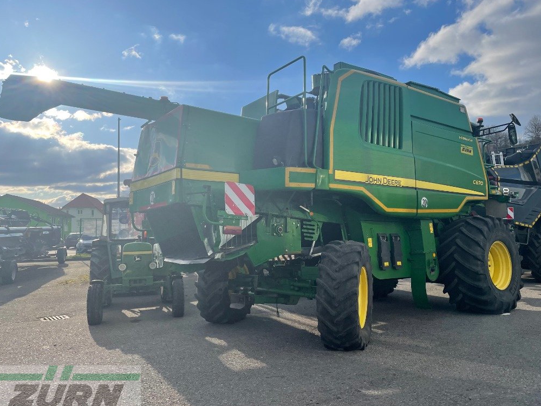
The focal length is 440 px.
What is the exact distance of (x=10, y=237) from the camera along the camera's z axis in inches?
602

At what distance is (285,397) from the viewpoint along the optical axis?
3.59 meters

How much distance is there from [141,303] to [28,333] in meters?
3.17

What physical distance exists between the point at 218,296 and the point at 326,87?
11.0 feet

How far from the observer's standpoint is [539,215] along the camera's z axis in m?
11.5

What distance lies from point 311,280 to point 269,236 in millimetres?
827

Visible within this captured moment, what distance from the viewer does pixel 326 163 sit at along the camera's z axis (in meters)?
5.55

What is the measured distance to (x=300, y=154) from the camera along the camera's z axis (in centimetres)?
564

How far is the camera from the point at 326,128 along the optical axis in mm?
5641

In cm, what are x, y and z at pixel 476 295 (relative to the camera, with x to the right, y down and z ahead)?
(328, 148, 694)

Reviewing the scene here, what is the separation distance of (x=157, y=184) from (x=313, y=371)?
3384mm

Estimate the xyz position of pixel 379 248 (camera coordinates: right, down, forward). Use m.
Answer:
(1.60, 0.67, 6.41)

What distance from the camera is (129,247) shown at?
27.5ft

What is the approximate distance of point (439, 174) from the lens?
7.20 m

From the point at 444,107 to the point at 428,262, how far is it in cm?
277

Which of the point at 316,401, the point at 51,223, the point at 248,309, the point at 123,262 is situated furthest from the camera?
the point at 51,223

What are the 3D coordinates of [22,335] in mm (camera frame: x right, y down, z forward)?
(-3504, 1871, 6138)

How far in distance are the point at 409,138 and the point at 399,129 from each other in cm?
25

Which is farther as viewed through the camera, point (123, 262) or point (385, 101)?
point (123, 262)

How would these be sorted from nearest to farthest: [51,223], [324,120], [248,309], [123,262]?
[324,120] < [248,309] < [123,262] < [51,223]

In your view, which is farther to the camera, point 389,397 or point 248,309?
point 248,309

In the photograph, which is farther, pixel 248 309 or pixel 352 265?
pixel 248 309

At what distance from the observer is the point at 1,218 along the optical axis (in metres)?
17.3
